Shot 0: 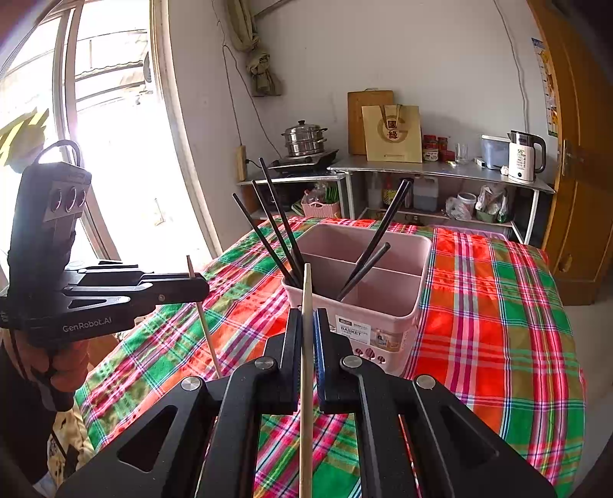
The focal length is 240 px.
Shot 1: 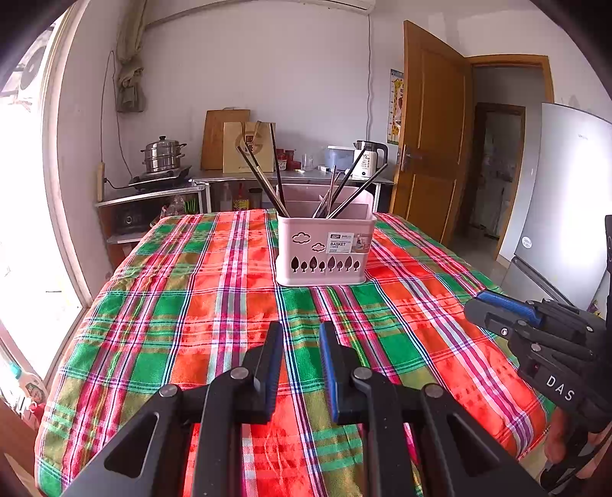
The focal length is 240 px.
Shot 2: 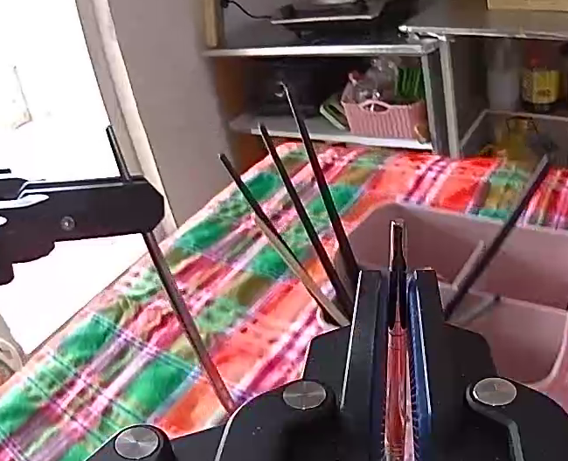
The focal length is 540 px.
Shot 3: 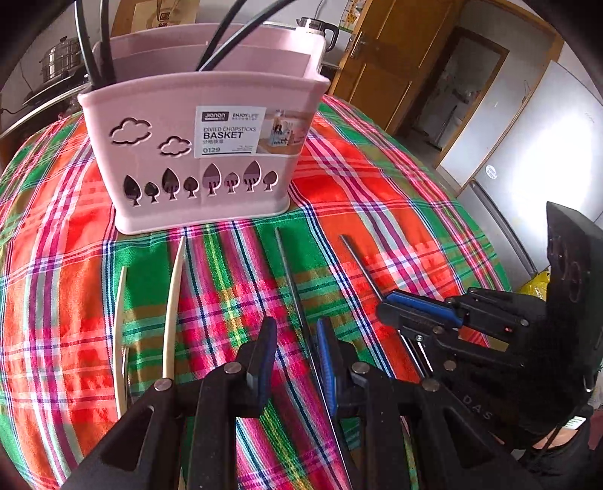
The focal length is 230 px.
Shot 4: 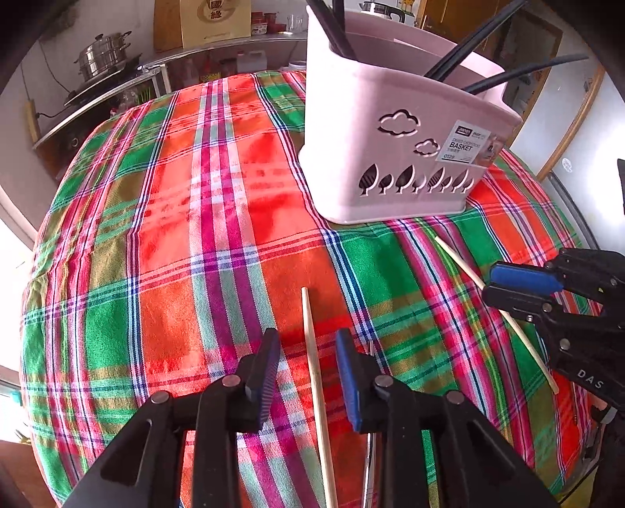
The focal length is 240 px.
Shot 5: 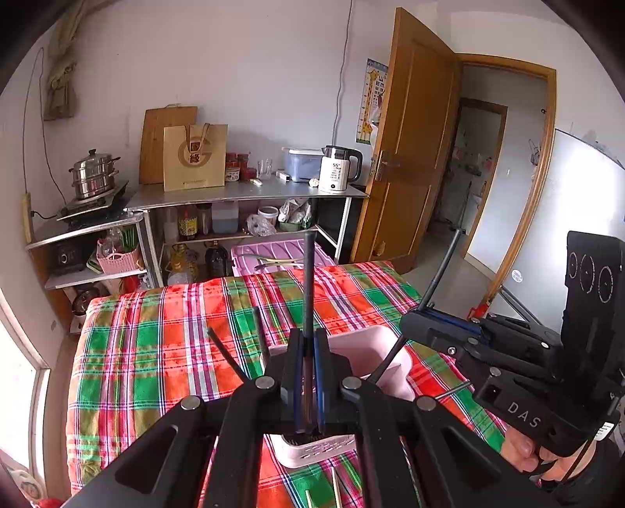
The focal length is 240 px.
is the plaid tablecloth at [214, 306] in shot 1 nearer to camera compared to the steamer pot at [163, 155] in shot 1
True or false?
True.
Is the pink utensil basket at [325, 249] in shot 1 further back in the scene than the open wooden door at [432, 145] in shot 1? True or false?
False.
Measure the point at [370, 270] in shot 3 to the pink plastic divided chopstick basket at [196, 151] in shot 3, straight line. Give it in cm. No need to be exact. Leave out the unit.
15
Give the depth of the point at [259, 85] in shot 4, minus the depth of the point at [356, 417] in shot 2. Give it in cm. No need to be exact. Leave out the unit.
21
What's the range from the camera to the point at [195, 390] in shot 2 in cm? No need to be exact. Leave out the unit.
44
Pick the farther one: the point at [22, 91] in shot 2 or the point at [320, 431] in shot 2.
point at [22, 91] in shot 2
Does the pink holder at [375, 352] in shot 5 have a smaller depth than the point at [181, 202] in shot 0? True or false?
True.
